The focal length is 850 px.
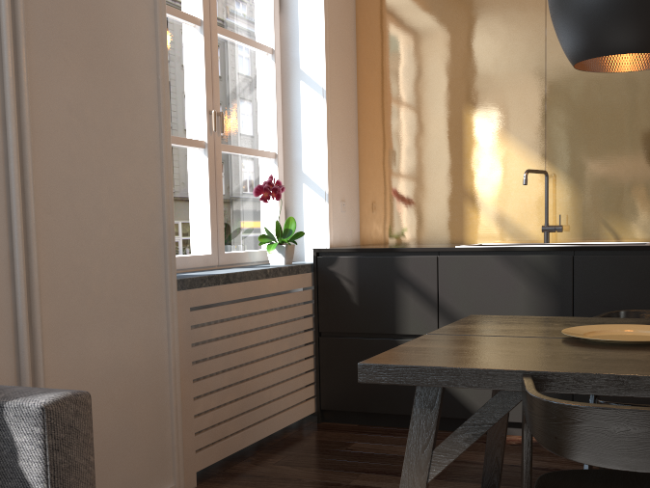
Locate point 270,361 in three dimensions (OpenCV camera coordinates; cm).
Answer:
(-25, 53, 386)

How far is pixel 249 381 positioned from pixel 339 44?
1.98 meters

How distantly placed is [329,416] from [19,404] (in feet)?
8.76

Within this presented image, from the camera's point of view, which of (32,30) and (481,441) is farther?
(481,441)

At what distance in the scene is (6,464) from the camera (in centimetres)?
178

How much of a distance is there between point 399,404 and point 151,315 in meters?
1.53

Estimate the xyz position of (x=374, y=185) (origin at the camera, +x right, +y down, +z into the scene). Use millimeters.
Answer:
(284, -330, 4883)

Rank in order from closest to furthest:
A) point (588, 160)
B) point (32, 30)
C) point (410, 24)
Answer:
point (32, 30) → point (588, 160) → point (410, 24)

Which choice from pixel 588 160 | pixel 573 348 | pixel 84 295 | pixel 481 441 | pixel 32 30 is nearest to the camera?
pixel 573 348

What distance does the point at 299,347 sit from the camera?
426cm

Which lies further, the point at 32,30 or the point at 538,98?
the point at 538,98

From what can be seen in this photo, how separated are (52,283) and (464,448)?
137 cm

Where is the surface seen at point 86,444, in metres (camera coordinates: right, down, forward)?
(-0.52, 0.43, 1.85)

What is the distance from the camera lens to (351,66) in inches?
190

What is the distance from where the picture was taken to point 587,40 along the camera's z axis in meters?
2.16

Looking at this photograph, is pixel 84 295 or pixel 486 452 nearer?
pixel 84 295

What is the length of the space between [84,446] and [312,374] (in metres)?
2.50

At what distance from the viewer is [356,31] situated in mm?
4901

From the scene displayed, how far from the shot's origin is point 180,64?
50.0m

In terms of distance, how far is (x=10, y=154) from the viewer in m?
2.43

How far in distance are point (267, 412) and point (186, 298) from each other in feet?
2.77

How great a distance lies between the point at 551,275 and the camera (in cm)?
380

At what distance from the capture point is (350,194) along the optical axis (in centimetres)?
480
